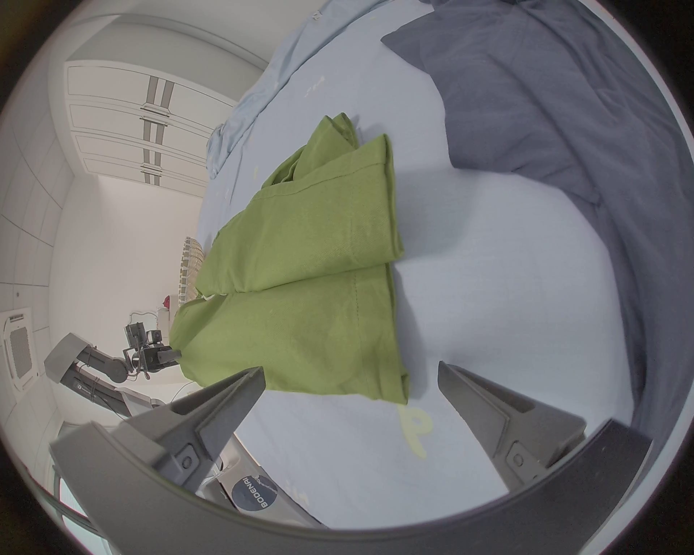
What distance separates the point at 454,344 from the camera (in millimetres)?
91

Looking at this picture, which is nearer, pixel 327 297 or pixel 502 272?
pixel 502 272

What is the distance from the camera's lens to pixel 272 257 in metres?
0.162

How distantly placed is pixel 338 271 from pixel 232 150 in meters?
0.842

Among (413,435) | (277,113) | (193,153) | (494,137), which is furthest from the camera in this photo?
(193,153)

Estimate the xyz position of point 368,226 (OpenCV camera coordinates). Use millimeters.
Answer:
(12, -27, 98)

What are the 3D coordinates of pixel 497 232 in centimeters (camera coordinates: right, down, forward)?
(8.1, -2.4, 8.2)

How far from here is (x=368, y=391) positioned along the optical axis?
0.362 ft

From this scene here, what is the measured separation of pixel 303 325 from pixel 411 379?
3.33 inches

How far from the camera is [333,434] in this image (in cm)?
13.7

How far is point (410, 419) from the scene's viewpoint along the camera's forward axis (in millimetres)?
100

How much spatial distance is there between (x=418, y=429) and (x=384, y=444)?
0.107 feet

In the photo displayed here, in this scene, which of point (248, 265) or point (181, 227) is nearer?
point (248, 265)

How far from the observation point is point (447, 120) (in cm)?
9.3

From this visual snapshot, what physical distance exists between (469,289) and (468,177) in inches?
2.68

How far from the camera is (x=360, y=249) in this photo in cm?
10.3

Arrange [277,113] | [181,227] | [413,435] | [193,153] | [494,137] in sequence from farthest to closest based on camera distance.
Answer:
[181,227] > [193,153] > [277,113] > [413,435] > [494,137]

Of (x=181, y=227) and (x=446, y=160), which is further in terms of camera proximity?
(x=181, y=227)

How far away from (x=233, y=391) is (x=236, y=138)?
0.871m

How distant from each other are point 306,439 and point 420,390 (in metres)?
0.149

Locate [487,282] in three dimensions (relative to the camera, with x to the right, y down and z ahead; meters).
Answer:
(0.074, 0.002, 0.084)

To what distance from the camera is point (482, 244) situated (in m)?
0.087

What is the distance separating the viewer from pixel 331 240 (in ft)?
0.380
